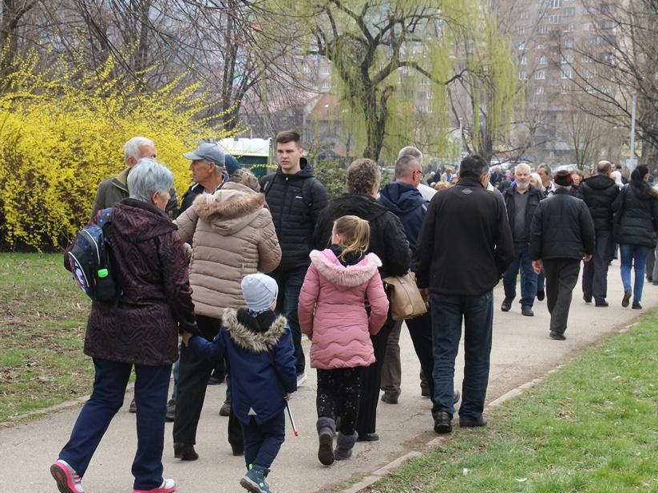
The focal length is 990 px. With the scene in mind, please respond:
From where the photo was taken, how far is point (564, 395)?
28.0ft

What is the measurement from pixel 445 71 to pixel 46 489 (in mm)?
27718

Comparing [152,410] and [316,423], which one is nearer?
[152,410]

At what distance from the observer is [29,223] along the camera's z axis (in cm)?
1757

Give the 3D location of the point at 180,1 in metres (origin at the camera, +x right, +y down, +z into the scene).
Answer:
(-1.72, -2.86, 11.63)

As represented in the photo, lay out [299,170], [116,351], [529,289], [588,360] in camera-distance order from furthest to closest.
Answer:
[529,289]
[588,360]
[299,170]
[116,351]

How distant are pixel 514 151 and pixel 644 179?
4964 centimetres

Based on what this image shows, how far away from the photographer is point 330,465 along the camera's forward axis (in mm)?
6403

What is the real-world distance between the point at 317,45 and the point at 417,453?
23.6 m

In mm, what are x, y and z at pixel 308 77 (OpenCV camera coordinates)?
(-389, -3236, 19081)

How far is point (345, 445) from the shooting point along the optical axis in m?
6.60

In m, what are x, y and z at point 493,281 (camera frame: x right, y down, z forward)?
(1.22, 0.26, 7.34)

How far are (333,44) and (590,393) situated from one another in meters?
22.0

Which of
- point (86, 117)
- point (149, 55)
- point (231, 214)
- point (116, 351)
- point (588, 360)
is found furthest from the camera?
point (149, 55)

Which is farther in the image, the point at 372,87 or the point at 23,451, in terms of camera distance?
the point at 372,87

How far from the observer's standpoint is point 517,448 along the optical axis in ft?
22.4

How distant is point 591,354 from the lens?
35.0ft

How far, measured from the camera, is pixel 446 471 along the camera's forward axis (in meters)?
6.28

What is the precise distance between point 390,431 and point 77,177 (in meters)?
11.4

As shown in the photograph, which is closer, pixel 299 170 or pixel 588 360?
pixel 299 170

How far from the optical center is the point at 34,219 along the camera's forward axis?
17.6 metres

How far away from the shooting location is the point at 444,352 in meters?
7.44

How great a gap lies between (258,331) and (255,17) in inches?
298
